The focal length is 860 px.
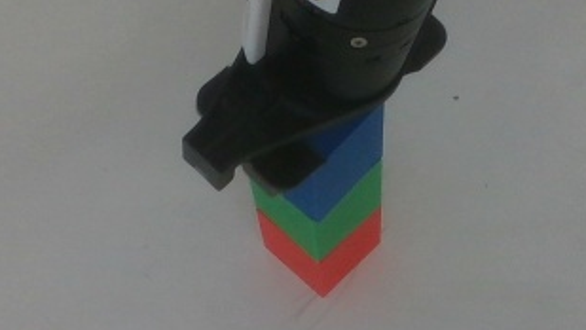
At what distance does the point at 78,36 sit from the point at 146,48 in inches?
2.14

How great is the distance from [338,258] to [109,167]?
0.617ft

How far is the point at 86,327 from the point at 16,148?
0.15 metres

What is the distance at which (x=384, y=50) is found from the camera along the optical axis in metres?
0.30

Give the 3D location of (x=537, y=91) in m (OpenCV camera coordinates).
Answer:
(0.165, -0.049, 0.577)

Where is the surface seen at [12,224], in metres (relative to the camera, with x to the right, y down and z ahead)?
(-0.182, 0.039, 0.563)

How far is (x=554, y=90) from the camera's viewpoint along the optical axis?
0.58 m

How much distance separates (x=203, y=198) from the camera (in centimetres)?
55.8

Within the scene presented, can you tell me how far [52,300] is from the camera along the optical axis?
1.736ft

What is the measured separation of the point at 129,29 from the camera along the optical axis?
2.139 ft

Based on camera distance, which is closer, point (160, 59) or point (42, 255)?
point (42, 255)

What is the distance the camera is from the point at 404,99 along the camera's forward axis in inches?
23.09

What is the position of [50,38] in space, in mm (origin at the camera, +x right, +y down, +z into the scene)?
(-180, -94, 653)

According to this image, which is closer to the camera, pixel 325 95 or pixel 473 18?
pixel 325 95

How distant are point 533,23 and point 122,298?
1.115 ft

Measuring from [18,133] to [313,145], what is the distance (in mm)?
305

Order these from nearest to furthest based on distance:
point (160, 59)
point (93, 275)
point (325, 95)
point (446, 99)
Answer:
point (325, 95) < point (93, 275) < point (446, 99) < point (160, 59)

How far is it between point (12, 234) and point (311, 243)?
0.22m

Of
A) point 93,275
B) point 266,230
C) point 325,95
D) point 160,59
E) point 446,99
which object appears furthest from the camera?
point 160,59

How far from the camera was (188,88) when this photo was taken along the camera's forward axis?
24.12 inches

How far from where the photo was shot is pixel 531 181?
54.1cm

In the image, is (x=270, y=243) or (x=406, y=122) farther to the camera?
(x=406, y=122)

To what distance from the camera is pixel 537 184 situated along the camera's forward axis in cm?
53.9
